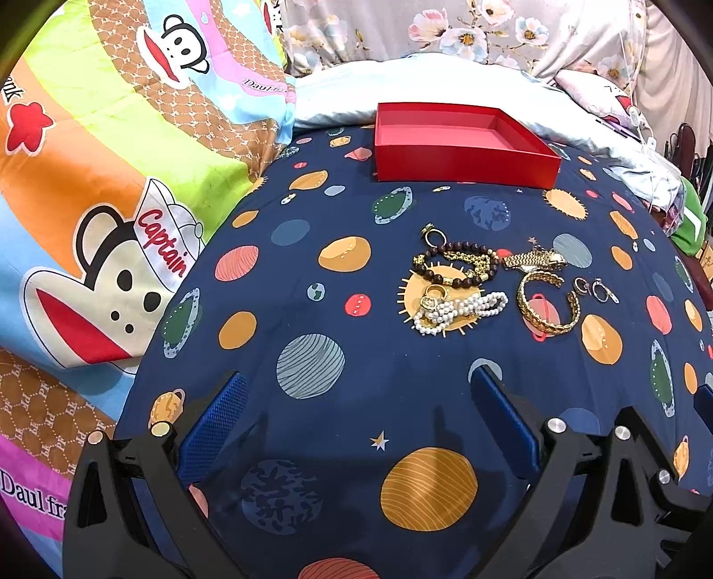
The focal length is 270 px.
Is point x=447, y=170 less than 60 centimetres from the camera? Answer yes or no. yes
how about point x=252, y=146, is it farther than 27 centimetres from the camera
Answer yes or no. yes
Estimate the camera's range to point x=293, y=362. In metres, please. 0.178
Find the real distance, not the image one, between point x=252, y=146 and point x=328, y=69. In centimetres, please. 76.9
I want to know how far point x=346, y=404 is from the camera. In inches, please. 6.2
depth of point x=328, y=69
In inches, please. 32.1
